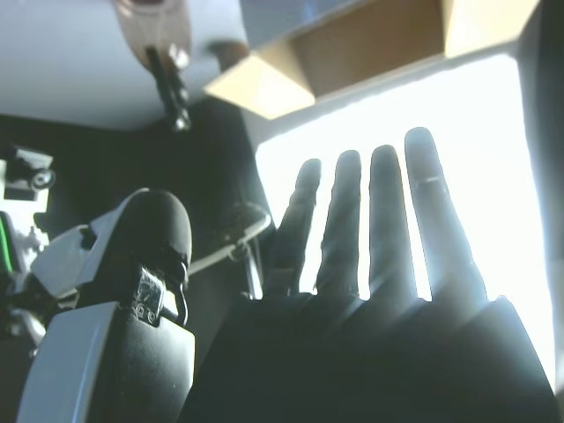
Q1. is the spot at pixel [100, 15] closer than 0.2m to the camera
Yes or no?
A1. no

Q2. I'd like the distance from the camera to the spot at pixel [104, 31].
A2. 0.347m

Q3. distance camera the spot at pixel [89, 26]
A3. 0.333m

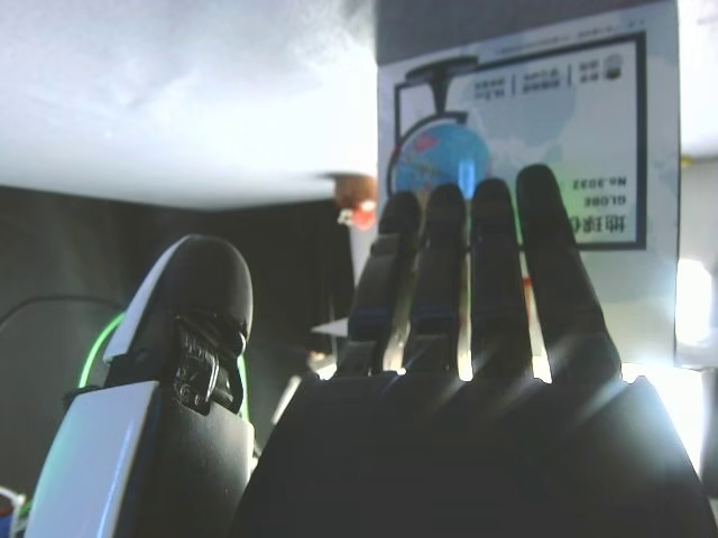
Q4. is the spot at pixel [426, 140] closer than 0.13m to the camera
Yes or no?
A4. no

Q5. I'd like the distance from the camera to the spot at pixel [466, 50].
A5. 0.188m

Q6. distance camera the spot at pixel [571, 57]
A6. 0.169m

